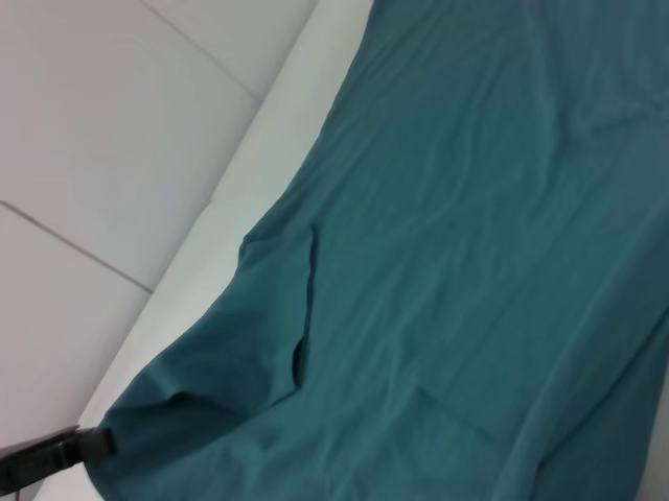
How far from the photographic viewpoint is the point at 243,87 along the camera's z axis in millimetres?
1085

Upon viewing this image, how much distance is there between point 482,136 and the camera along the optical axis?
17.95 inches

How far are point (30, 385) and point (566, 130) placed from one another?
760 millimetres

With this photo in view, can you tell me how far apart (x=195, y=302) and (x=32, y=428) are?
1.006 feet

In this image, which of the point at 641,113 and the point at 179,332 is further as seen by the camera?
the point at 179,332

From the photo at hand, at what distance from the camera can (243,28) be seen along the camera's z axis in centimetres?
109.7

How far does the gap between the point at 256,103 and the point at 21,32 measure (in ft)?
1.207

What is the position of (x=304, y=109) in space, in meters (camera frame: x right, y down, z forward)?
(-0.049, -0.195, 0.857)

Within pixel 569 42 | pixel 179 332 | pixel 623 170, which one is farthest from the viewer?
pixel 179 332

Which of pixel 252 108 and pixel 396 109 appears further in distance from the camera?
pixel 252 108

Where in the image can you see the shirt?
(470,209)

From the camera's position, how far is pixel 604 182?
0.345 metres

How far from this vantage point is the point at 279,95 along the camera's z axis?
39.81 inches

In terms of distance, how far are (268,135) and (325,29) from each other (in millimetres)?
216

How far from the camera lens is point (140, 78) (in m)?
0.979

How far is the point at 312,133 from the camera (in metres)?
0.773

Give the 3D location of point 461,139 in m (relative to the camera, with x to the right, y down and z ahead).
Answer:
(0.091, -0.086, 0.476)

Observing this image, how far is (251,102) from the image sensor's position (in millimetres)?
1092
